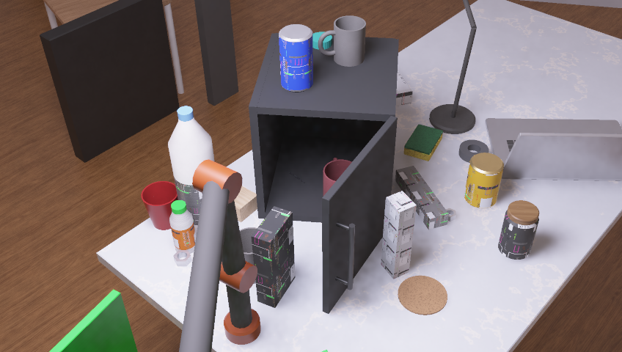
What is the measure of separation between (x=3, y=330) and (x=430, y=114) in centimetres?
144.6

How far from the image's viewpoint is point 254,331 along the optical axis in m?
1.320

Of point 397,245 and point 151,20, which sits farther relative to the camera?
point 151,20

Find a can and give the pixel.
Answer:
(296, 57)

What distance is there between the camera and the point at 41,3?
3806mm

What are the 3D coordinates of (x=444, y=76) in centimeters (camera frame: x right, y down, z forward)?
(38.4, -28.5, 202.4)

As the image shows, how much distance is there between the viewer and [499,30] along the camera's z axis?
7.283ft

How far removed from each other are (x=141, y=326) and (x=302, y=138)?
0.841 m

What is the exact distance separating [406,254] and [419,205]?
0.186 m

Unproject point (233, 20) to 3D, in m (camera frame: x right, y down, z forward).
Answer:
(-0.398, -0.798, 3.630)

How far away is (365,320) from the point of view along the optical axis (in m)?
1.374

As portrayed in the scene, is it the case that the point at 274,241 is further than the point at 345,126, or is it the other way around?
the point at 345,126

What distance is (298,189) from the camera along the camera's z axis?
1.640 meters

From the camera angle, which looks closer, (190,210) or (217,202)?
(217,202)

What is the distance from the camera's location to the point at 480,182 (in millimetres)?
1556

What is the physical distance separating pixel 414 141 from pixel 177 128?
0.632 metres

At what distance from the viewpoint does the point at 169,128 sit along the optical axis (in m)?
2.937

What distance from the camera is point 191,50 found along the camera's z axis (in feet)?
11.184
